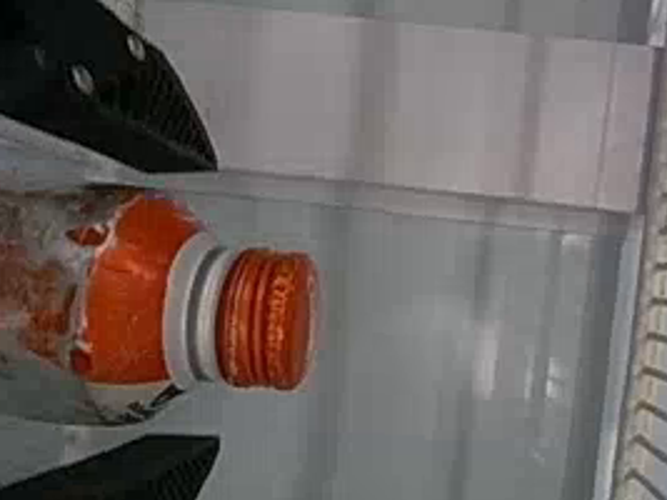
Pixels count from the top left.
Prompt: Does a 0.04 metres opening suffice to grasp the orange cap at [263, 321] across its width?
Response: yes

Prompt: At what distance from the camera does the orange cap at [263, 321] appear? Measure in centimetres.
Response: 13.5 centimetres

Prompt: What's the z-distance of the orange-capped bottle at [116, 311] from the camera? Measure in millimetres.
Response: 125 millimetres

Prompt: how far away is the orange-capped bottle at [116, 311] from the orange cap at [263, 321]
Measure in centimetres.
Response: 3.3 centimetres

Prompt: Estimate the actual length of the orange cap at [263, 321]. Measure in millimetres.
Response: 35 millimetres

